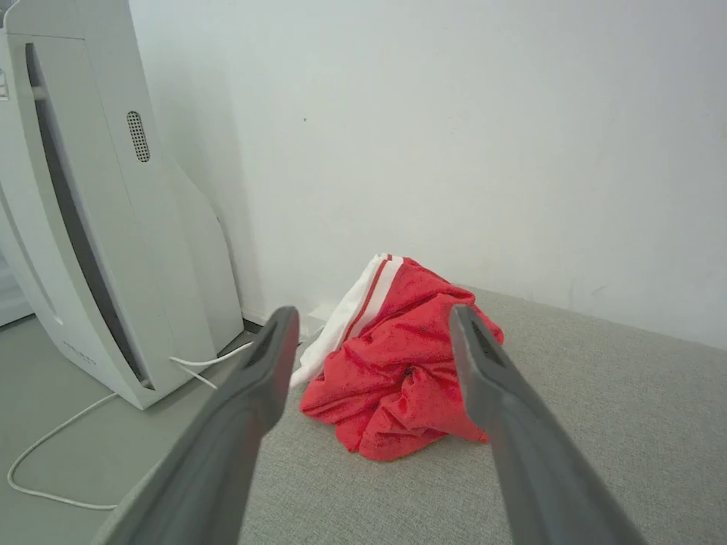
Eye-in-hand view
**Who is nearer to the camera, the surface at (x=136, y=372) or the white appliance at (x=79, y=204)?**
white appliance at (x=79, y=204)

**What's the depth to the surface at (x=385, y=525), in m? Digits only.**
0.236

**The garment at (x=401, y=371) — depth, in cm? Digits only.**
28.1

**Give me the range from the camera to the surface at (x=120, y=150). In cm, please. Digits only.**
65.2

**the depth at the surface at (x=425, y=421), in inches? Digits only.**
10.1

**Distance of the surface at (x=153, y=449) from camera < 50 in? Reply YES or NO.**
YES

